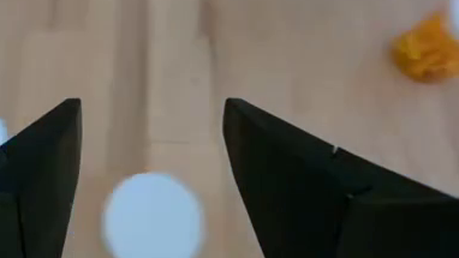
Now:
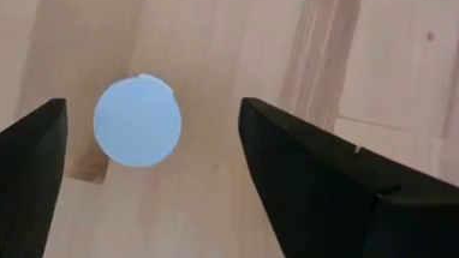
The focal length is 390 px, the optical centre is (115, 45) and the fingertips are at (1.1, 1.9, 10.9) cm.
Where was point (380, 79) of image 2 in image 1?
[171, 112]
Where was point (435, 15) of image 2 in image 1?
[195, 66]
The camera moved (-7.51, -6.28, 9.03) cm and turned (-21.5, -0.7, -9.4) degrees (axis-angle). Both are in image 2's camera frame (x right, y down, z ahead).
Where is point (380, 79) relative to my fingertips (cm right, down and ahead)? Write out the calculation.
Match in image 1: (171, 112)
Lens distortion: small
Without the rotation = (171, 112) rotated by (21.5, 0.7, 9.4) degrees = (176, -27)
Shift in x = 176 - 380 = -204 px
Pixels from centre = 176 - 115 = 61 px
Depth = (focal length · move right - pixels from centre · move ahead) / shift = (390 · (-7.51) - 61 · 9.03) / (-204) = (-2928.9 - 550.83) / (-204) = -3479.73 / (-204) = 17.1 cm
Right of the camera ≈ 11.8 cm
Down from the camera ≈ 1.5 cm
Offset = (right, down, depth) - fingertips = (11.8, 1.5, 17.1) - (1.1, 1.9, 10.9) = (10.7, -0.4, 6.2) cm
Between the fingers? no
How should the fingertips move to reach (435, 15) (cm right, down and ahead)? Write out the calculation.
Match in image 1: (195, 66)
Lens distortion: small
Without the rotation = (195, 66) rotated by (21.5, 0.7, 9.4) degrees = (212, -70)
Shift in x = 212 - 435 = -223 px
Pixels from centre = 212 - 115 = 97 px
Depth = (focal length · move right - pixels from centre · move ahead) / shift = (390 · (-7.51) - 97 · 9.03) / (-223) = (-2928.9 - 875.91) / (-223) = -3804.81 / (-223) = 17.1 cm
Right of the camera ≈ 14.2 cm
Down from the camera ≈ -1.4 cm
Offset = (right, down, depth) - fingertips = (14.2, -1.4, 17.1) - (1.1, 1.9, 10.9) = (13.1, -3.3, 6.2) cm
Between the fingers? no
